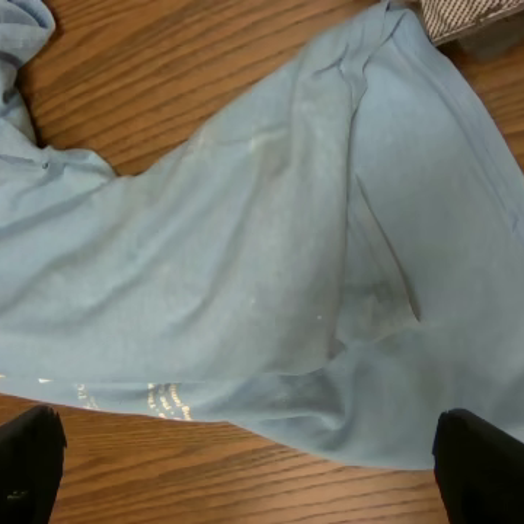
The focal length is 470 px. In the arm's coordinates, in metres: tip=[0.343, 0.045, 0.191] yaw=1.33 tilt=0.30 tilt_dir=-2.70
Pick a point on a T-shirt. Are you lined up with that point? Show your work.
T-shirt: pixel (267, 248)
Where the gripper would land: (313, 255)
Offset right in the image ≈ -0.029 m
Offset up in the image ≈ 0.003 m
Image right, in the arm's axes = (cos(yaw), sin(yaw)) = (cos(1.33), sin(1.33)) = (0.238, 0.971)
Image up, in the arm's axes = (-sin(yaw), cos(yaw)) = (-0.971, 0.238)
Move = offset right * image right + offset up * image up = -0.029 * (0.238, 0.971) + 0.003 * (-0.971, 0.238) = (-0.010, -0.027) m
New position = tip + move = (0.343, 0.045) + (-0.010, -0.027) = (0.333, 0.018) m
Distance to move = sqrt((-0.010)^2 + (-0.027)^2) = 0.029 m
Lined up (within 0.02 m)? 0.029 >= 0.02, so no
